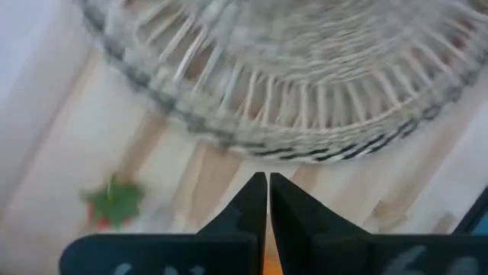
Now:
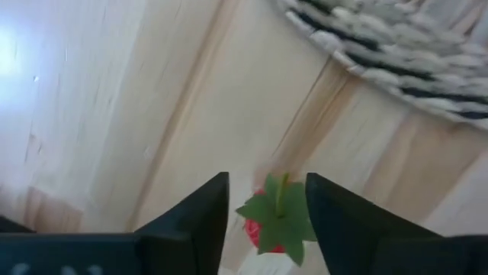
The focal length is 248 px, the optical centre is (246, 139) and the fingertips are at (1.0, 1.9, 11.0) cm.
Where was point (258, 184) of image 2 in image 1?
[105, 182]
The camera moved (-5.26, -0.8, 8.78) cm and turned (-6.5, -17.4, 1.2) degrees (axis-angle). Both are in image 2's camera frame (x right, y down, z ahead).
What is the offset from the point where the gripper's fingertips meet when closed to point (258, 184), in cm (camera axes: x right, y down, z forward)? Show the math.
Same point in image 1: (105, 182)
Lens distortion: small
Corrected for the turn = (105, 182) rotated by (6.5, 17.4, -1.2) degrees = (194, 152)
Shift in x = 194 − 258 = -64 px
Pixels from centre = 194 − 246 = -52 px
Depth = (focal length × move right − pixels from centre × move ahead) ÷ shift = (248 × (-5.26) − (-52) × 8.78) ÷ (-64) = (-1304.48 − (-456.56)) ÷ (-64) = -847.92 ÷ (-64) = 13.2 cm
Right of the camera = (x − centre x) × depth ÷ focal length = (258 − 246) × 13.2 ÷ 248 = 0.6 cm
Down from the camera = (y − centre y) × depth ÷ focal length = (184 − 139) × 13.2 ÷ 248 = 2.4 cm
From the fingertips = (right, down, depth) − fingertips = (0.6, 2.4, 13.2) − (1.0, 1.9, 11.0) = (-0.4, 0.5, 2.2) cm
Would the fingertips close on that exact spot? no
